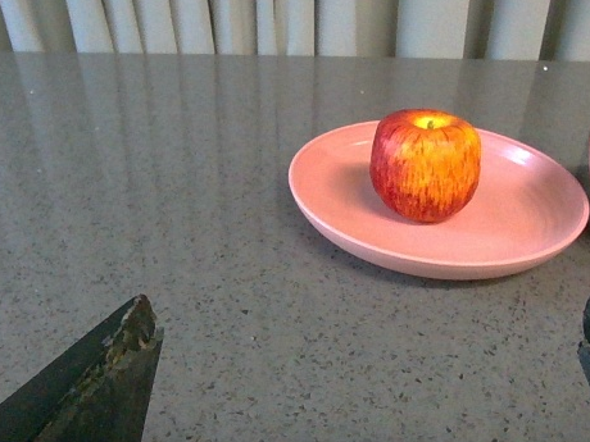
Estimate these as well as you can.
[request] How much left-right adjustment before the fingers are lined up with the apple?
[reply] 6 cm to the right, roughly.
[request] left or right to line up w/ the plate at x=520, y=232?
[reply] Right, judging by the image.
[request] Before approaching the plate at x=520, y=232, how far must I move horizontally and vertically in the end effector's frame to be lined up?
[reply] It's 12 cm to the right and 12 cm down.
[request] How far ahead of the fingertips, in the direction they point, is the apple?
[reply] 19 cm.
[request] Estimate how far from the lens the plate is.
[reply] 33 cm.
